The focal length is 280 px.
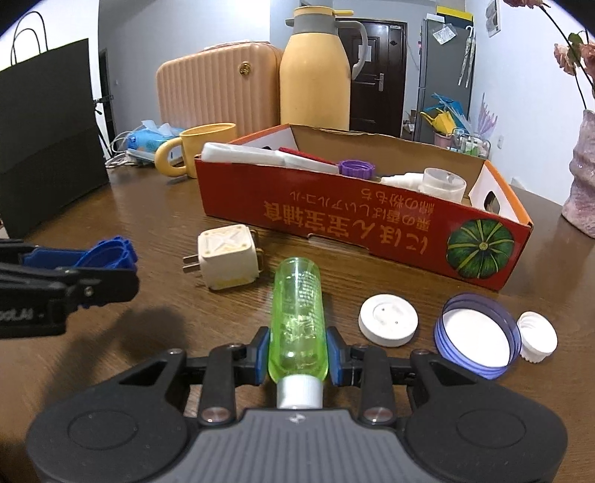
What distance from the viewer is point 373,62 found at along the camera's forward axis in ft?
10.836

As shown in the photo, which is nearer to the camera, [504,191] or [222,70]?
[504,191]

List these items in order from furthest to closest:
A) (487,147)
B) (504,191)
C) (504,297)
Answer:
(487,147) → (504,191) → (504,297)

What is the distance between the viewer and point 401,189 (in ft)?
0.626

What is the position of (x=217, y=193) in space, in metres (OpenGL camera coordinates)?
(-0.085, 0.079, -0.274)

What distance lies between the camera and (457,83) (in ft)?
6.411

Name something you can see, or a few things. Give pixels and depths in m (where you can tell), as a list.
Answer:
- white round lid [389, 320]: 0.172 m
- clear cup-shaped lid [443, 184]
- small white screw cap [537, 336]
- purple cap [356, 169]: 0.367 m
- blue-rimmed lid [478, 336]: 0.162 m
- green bottle [298, 320]: 0.130 m

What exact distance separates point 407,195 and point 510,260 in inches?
4.12

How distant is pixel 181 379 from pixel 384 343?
12.7cm

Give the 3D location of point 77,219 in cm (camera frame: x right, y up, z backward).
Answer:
(-34.5, 7.6, -32.6)

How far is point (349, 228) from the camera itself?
0.234 metres

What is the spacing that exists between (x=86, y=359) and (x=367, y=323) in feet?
0.656

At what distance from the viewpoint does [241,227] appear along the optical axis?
0.218 metres

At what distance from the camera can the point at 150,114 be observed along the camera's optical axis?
2.902m

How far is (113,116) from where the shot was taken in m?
3.109

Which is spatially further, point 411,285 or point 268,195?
point 268,195

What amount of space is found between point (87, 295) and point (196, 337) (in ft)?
0.275

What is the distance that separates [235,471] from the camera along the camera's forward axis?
3.9 cm
